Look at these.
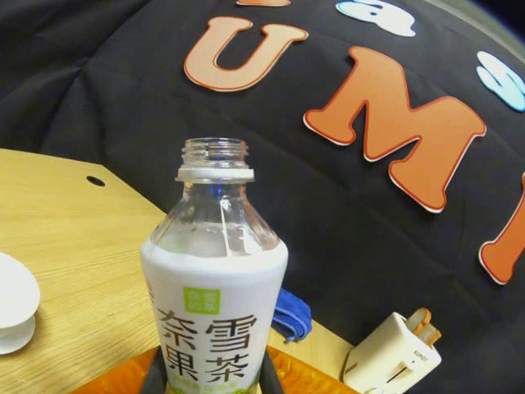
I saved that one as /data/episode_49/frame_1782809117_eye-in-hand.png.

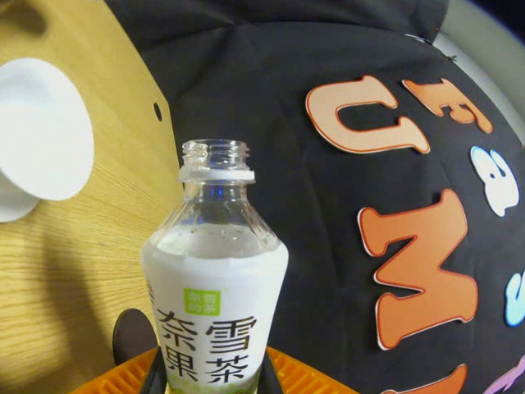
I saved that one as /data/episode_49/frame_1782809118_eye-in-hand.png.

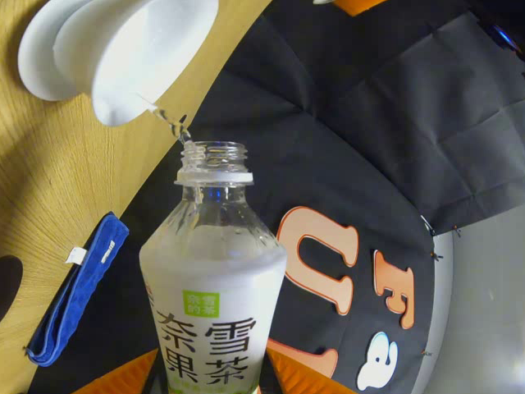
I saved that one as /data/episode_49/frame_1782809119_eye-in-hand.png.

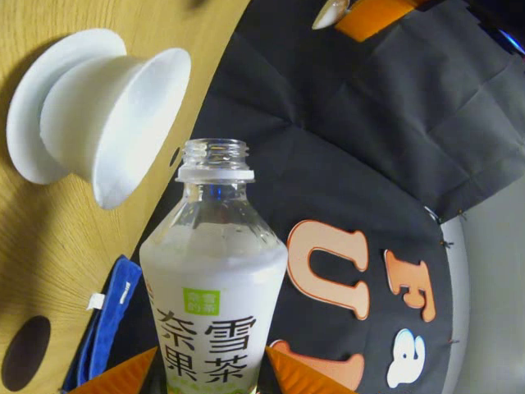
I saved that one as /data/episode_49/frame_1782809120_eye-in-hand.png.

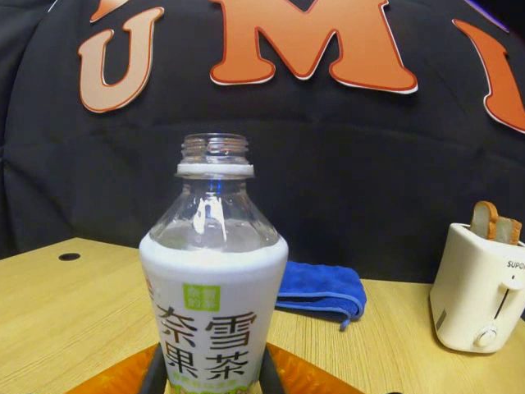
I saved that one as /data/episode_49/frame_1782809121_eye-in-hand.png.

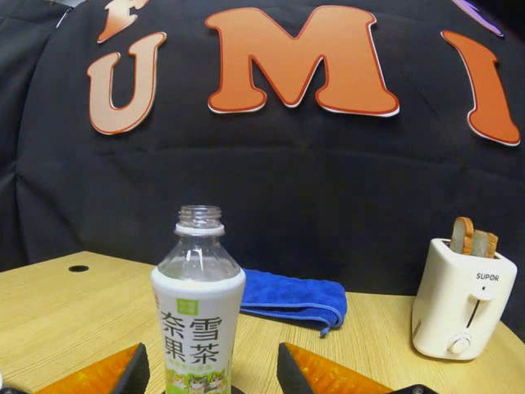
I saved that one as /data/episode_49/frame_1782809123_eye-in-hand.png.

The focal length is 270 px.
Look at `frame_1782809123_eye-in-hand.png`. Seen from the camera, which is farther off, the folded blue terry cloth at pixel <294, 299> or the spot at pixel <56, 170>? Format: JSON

{"estimate": "spot at pixel <56, 170>"}

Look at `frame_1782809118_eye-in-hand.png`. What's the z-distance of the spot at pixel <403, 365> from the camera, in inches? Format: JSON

{"estimate_in": 16.8}

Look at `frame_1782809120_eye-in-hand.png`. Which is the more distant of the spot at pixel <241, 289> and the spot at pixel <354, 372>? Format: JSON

{"estimate": "spot at pixel <354, 372>"}

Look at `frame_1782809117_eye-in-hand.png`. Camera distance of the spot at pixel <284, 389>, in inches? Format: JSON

{"estimate_in": 3.1}

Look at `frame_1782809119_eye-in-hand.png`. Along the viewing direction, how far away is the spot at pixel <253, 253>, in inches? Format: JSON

{"estimate_in": 3.3}

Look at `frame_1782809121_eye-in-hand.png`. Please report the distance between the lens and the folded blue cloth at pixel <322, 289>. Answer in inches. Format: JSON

{"estimate_in": 13.8}

